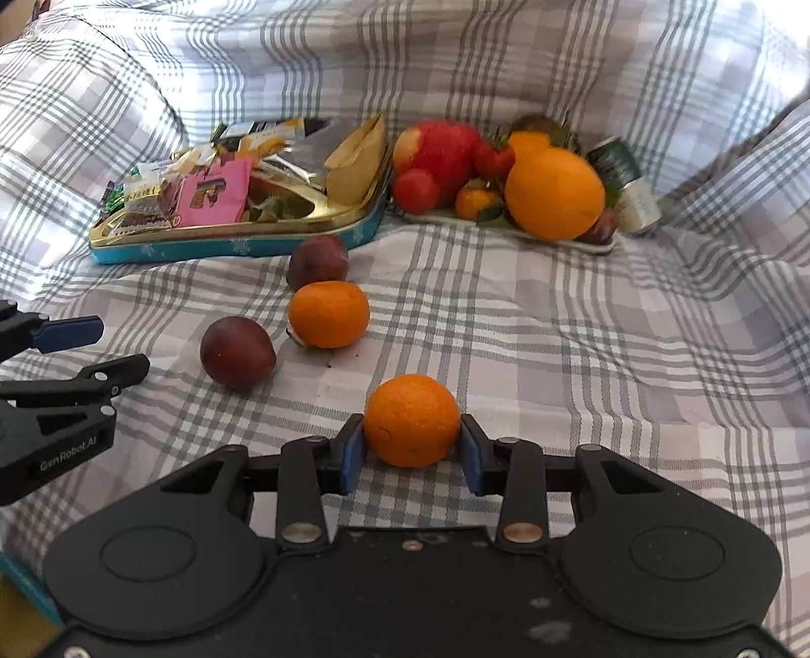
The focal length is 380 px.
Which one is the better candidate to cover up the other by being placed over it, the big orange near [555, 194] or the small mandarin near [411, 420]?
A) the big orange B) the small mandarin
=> A
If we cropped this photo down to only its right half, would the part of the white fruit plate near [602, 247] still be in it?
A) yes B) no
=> A
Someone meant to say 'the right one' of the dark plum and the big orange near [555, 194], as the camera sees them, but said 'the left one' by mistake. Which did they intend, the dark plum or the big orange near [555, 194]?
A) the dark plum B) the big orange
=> B
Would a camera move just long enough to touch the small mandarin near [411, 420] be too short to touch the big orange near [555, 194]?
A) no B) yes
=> B
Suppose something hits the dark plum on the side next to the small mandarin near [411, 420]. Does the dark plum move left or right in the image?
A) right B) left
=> B
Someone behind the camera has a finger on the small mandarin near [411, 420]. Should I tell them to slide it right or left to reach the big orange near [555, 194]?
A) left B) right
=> B
